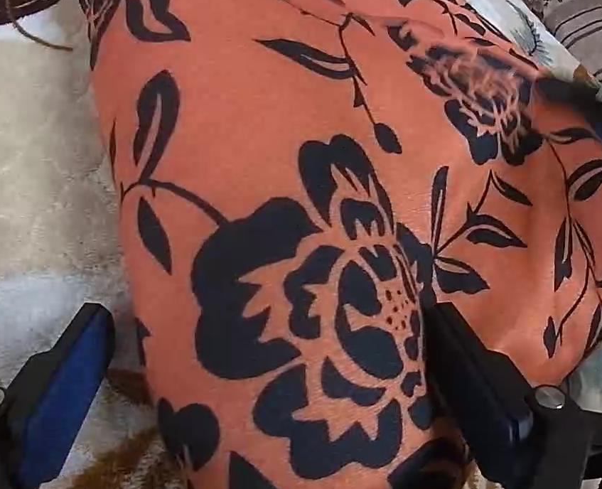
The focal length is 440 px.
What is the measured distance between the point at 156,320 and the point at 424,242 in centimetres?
7.6

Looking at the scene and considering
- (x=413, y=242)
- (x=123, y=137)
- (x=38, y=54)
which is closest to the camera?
(x=123, y=137)

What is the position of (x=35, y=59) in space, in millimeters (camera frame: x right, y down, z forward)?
(-119, -81, 157)

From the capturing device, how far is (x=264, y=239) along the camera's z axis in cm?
8.2

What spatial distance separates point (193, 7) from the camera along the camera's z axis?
0.10 meters

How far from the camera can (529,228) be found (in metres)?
0.15

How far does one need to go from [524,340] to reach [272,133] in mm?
100

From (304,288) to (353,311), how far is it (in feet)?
0.04

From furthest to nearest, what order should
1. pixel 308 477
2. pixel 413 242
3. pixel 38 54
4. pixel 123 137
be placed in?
pixel 38 54 > pixel 413 242 > pixel 123 137 > pixel 308 477

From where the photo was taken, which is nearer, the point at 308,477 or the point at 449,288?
the point at 308,477

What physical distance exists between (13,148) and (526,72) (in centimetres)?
23.4

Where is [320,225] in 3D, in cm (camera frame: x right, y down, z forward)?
(0.4, -0.4, 8.7)

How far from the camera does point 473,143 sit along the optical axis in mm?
154

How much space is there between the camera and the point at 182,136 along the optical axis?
9.0 centimetres

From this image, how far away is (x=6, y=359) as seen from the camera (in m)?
0.10

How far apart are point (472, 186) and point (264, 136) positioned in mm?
90

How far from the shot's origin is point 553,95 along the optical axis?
0.589ft

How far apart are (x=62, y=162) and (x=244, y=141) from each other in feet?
0.31

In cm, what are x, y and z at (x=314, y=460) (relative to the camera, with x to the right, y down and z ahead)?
(0.3, 3.9, 7.1)

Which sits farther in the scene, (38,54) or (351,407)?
(38,54)

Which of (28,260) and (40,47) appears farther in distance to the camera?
(40,47)

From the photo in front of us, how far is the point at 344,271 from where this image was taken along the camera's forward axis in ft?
0.28

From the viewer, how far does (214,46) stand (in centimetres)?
9.9
